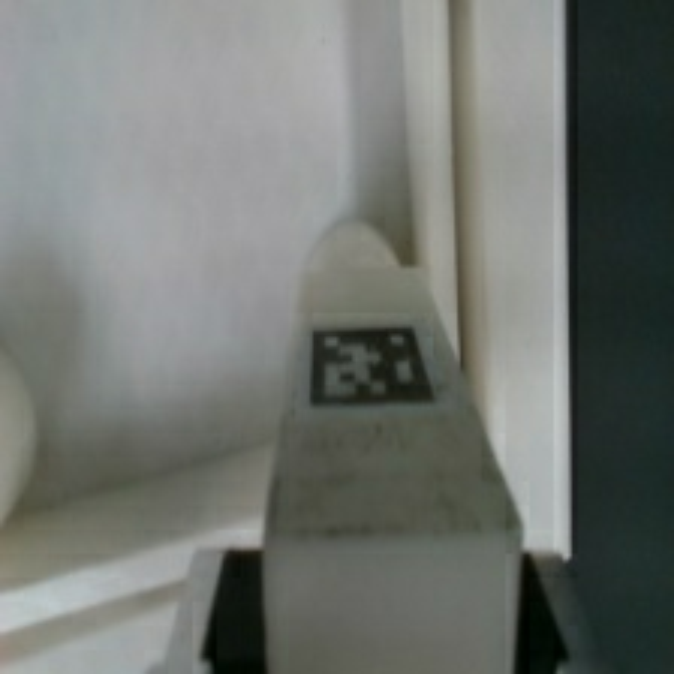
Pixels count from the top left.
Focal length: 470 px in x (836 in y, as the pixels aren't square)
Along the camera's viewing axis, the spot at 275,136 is 13.0 cm out.
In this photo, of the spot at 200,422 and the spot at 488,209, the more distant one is the spot at 200,422.
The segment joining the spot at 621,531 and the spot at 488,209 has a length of 9.6 cm.
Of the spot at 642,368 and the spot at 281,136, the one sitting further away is the spot at 642,368.
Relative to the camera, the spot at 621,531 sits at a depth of 16.2 cm.
